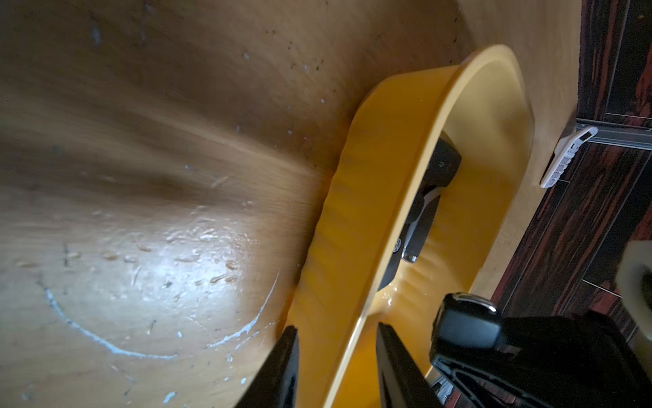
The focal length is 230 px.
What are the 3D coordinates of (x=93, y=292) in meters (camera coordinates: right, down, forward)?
(-0.100, 0.034, 0.095)

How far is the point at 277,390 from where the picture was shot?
0.224ft

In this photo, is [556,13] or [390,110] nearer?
[390,110]

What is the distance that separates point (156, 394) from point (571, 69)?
0.69 m

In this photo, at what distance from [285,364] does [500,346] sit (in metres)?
0.15

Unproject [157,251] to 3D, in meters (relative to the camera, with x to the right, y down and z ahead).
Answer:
(-0.081, 0.019, 0.104)

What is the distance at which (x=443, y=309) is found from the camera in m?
0.14

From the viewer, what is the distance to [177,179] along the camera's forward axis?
0.10 m

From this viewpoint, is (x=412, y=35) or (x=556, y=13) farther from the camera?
(x=556, y=13)

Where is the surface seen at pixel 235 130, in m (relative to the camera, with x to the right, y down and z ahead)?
(-0.046, -0.033, 0.107)

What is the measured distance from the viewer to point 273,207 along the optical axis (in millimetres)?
133

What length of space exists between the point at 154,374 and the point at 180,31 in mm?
157

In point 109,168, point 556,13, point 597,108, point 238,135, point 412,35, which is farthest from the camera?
point 597,108

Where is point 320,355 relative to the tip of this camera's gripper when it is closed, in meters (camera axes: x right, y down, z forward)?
(-0.008, 0.023, 0.025)

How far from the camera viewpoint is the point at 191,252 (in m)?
0.11

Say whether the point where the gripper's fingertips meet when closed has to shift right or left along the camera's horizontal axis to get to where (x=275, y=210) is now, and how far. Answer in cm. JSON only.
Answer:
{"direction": "left", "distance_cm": 3.4}

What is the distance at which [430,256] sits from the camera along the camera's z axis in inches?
9.70

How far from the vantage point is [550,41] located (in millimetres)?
309

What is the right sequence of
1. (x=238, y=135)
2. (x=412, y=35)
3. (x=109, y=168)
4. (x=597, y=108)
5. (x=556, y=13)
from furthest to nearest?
(x=597, y=108) > (x=556, y=13) > (x=412, y=35) > (x=238, y=135) > (x=109, y=168)

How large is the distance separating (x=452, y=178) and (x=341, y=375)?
19.4 cm

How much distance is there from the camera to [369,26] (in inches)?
5.15

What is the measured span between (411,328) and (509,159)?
181 millimetres

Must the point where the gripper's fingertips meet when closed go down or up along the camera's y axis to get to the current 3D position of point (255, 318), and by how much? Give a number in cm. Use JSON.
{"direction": "down", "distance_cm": 2.0}

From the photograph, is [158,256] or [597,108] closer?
[158,256]

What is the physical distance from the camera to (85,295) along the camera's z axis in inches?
3.69

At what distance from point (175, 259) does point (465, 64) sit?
6.16 inches

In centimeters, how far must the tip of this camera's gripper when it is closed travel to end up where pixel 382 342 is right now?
2.1
